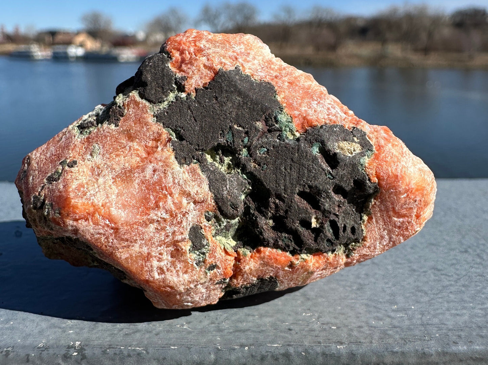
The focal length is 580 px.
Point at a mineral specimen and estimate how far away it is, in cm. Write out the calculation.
Pixel: (220, 179)
Edge pixels: (15, 182), (431, 176)
Size in the image = √((431 - 15)² + (182 - 176)²) = 416 px
Real size ≈ 8.2 cm
Depth = focal length · real size / size in the image = 580 · 8.2 / 416 = 11.4 cm
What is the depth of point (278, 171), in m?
0.114
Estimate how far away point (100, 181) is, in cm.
11.0
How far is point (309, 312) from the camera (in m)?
0.122
